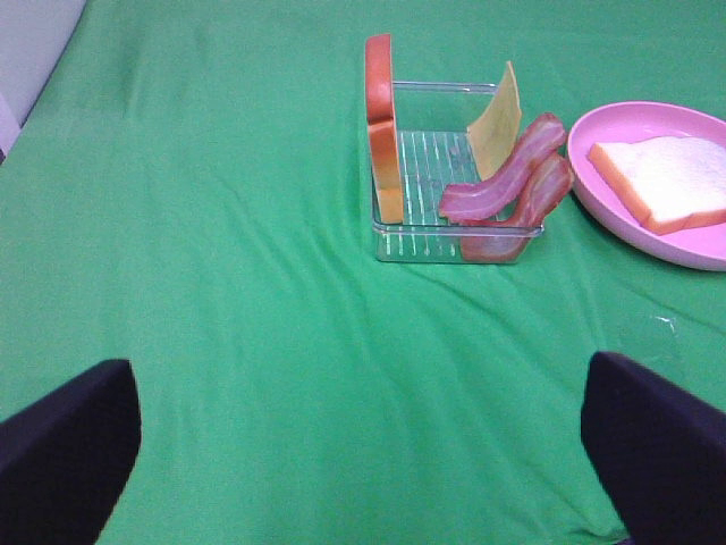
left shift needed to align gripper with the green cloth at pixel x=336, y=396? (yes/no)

yes

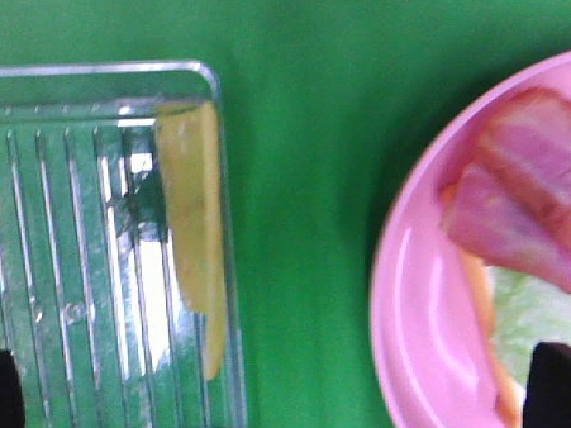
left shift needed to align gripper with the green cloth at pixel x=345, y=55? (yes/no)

no

